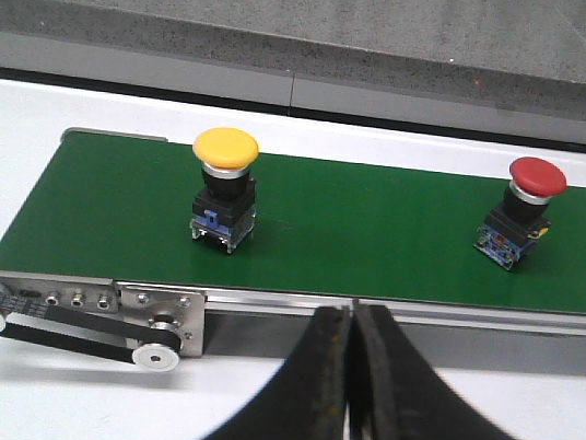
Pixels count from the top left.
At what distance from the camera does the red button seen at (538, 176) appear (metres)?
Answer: Close to 0.349m.
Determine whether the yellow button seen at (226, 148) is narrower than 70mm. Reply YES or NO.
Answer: YES
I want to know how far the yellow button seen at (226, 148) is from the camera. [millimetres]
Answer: I'd say 313mm.
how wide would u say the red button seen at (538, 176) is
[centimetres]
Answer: 3.7cm wide.
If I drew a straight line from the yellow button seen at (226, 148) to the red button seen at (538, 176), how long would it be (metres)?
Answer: About 0.198m, straight-line.
